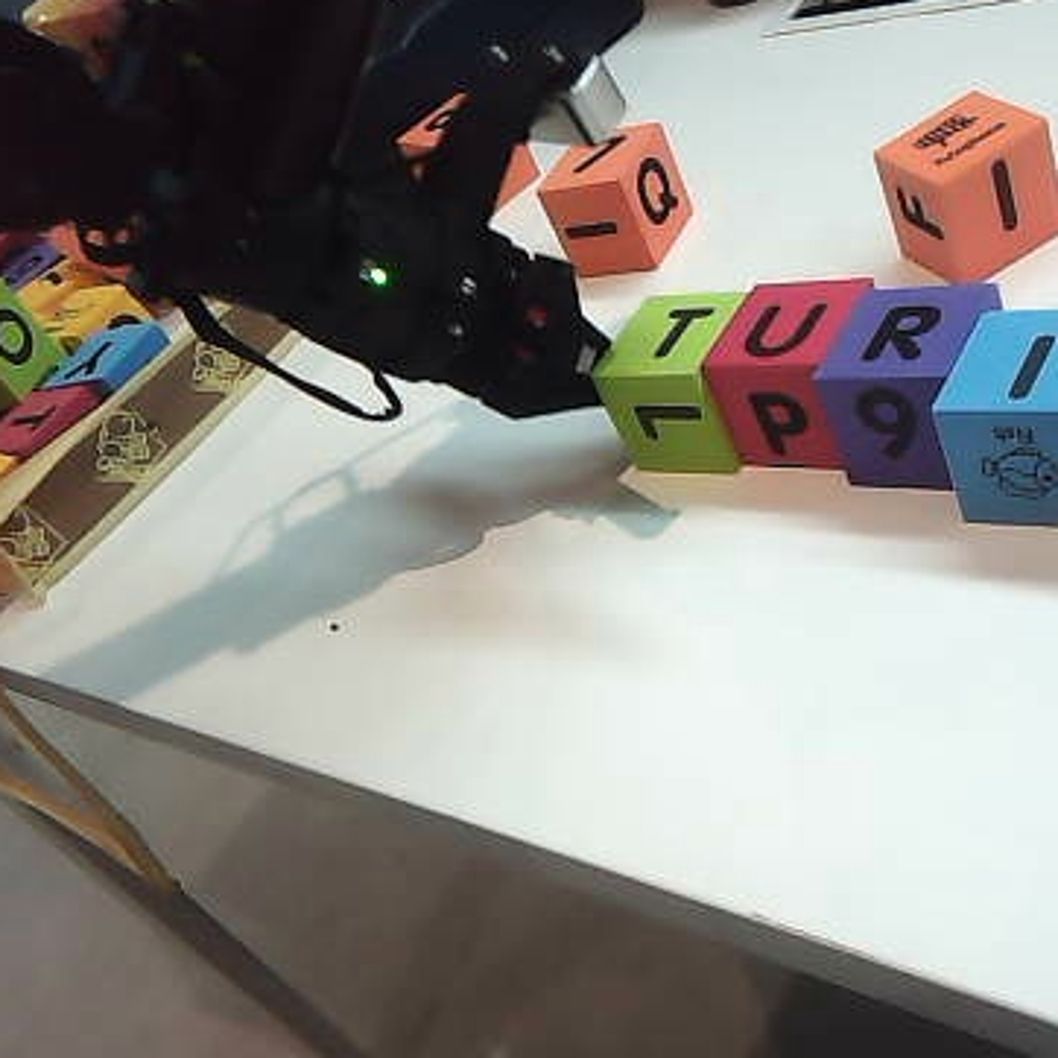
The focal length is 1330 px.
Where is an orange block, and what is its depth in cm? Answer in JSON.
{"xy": [968, 182], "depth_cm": 52.1}
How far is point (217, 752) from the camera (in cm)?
55.3
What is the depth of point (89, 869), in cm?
105.1
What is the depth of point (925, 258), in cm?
56.9
